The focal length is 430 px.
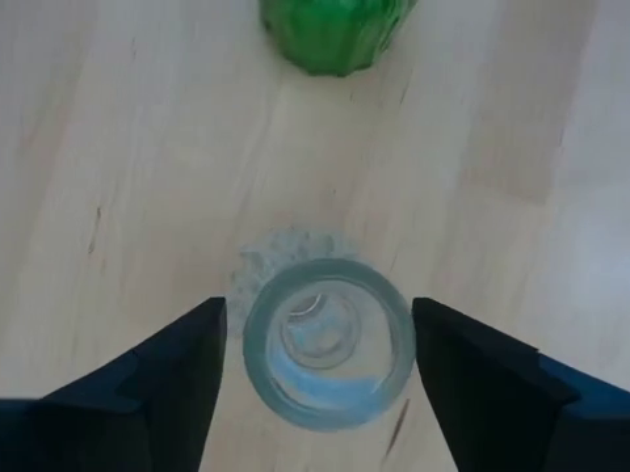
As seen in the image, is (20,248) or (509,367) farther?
(20,248)

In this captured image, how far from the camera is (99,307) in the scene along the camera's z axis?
0.620ft

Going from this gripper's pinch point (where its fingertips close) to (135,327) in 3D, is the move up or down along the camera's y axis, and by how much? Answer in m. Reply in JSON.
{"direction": "down", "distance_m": 0.022}

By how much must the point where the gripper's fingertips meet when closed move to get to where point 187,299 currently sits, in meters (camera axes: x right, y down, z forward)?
(-0.061, 0.010, 0.085)

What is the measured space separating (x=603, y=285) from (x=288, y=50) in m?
0.192

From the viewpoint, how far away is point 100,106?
0.623ft

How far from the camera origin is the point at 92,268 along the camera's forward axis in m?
0.189

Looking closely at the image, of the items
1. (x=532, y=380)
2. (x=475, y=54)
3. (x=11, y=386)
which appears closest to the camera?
(x=532, y=380)

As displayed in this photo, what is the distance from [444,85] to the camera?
212mm

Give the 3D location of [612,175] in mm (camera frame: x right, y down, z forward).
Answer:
(147, -30, 224)

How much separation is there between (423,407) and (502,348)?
0.146m

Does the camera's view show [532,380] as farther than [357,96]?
No

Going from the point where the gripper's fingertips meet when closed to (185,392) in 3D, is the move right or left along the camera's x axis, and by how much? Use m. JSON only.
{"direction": "left", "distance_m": 0.023}

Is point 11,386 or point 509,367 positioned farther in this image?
point 11,386

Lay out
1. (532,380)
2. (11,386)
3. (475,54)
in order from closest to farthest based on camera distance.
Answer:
(532,380), (11,386), (475,54)

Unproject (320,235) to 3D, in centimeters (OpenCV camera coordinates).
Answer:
(0.2, 0.0, 20.4)

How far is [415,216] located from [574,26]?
124mm

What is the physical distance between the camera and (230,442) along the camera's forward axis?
7.76 inches

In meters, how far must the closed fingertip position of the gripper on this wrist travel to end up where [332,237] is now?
0.097

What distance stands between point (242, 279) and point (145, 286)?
4.5cm

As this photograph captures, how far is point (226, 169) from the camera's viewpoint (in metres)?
0.198

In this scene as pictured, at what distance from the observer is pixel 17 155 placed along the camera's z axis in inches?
7.27

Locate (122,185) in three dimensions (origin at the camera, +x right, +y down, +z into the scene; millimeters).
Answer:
(-90, -24, 191)

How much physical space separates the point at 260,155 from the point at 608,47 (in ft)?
0.596

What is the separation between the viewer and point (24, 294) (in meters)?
0.184

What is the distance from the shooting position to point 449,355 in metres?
0.088

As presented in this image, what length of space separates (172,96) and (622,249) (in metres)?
0.233
